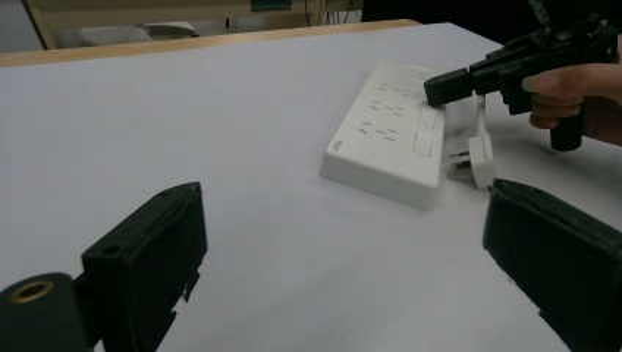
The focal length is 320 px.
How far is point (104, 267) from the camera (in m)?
0.058
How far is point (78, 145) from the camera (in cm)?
24.8
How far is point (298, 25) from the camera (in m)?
1.577
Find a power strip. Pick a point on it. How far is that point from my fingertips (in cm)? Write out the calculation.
Where the fingertips would meet: pixel (338, 197), depth ≈ 11.4 cm
Power strip: pixel (383, 151), depth ≈ 24.6 cm
Ahead = object depth - fingertip depth = 24.6 - 11.4 = 13.2 cm
Right of the fingertips ≈ 4.6 cm
Down from the fingertips ≈ -2.6 cm
Total distance = √(ahead² + right² + down²) = √(13.2² + 4.6² + (-2.6)²) = 14.2 cm
